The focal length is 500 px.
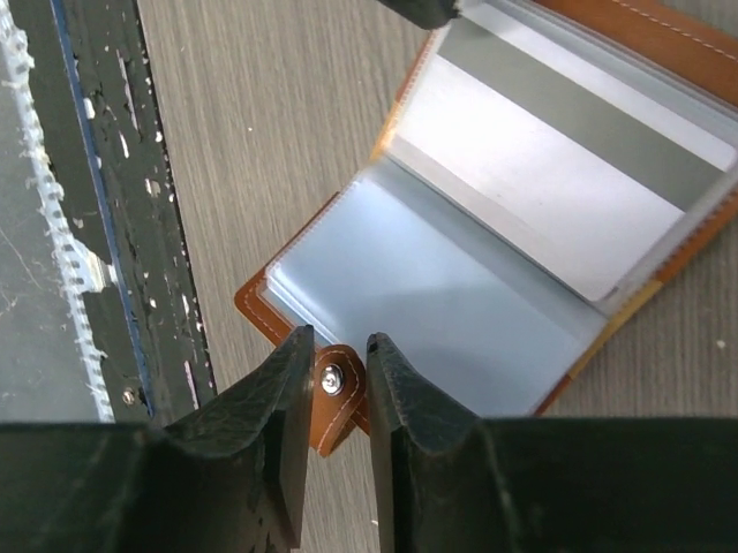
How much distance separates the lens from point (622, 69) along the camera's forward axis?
0.446 feet

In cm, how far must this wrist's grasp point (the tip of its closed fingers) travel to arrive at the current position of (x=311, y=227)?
4.7

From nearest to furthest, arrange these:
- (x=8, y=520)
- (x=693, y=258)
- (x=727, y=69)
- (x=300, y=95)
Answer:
(x=8, y=520)
(x=727, y=69)
(x=693, y=258)
(x=300, y=95)

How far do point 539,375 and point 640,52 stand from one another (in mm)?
94

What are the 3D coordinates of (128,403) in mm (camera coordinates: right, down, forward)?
(-155, 82, 312)

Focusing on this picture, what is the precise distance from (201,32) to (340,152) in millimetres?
89

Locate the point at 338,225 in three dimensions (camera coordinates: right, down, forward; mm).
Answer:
(-11, -18, 173)

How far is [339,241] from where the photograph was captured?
0.171m

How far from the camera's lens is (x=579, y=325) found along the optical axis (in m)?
0.153

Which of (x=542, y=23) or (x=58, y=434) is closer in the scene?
(x=58, y=434)

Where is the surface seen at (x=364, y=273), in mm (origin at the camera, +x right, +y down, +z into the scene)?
(-2, -1, 168)

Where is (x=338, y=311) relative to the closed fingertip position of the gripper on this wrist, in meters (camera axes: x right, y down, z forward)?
(-0.001, -0.008, 0.016)

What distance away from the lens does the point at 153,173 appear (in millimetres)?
257

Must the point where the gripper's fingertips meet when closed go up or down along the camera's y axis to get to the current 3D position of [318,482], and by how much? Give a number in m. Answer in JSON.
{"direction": "down", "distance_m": 0.085}

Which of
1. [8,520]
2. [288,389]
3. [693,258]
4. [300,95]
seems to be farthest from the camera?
[300,95]

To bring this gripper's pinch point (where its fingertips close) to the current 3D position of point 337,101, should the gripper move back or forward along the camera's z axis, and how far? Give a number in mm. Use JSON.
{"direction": "forward", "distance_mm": 45}

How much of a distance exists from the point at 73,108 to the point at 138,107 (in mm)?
52

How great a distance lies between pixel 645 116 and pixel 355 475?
0.189 metres

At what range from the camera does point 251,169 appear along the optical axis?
0.732 feet

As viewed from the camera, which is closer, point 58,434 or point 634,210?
point 58,434

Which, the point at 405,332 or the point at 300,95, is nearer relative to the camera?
the point at 405,332

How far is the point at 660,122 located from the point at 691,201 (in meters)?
0.022

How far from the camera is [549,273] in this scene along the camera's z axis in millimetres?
155

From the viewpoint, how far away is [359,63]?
0.608 ft

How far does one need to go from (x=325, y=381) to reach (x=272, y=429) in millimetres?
72

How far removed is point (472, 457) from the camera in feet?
0.131

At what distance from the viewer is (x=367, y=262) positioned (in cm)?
16.9
